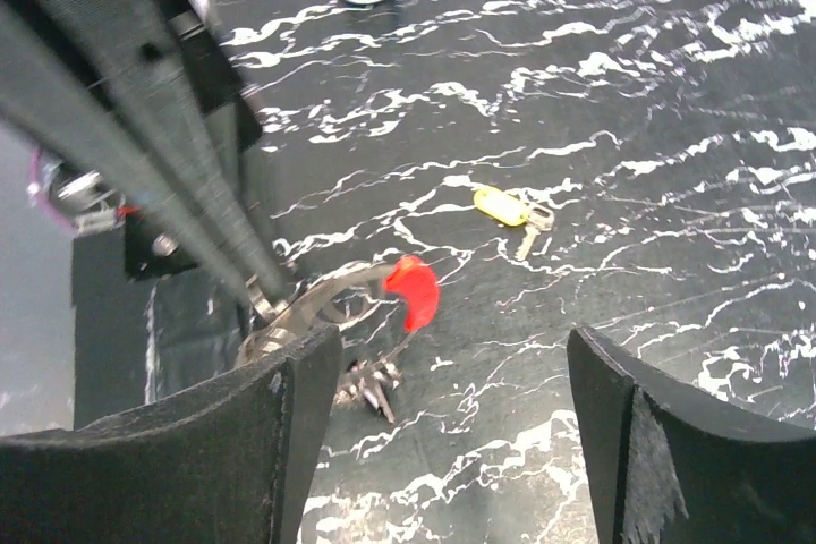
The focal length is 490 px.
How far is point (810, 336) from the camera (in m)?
0.368
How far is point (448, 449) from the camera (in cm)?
33.5
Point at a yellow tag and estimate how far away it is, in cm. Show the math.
Pixel: (495, 203)
Opposite edges: (475, 193), (526, 219)
Apparent size = √((526 - 475)² + (219 - 193)²) = 57 px
Real size ≈ 4.9 cm
Depth = focal length · real size / apparent size = 490 · 4.9 / 57 = 42.1 cm
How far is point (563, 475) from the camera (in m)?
0.329
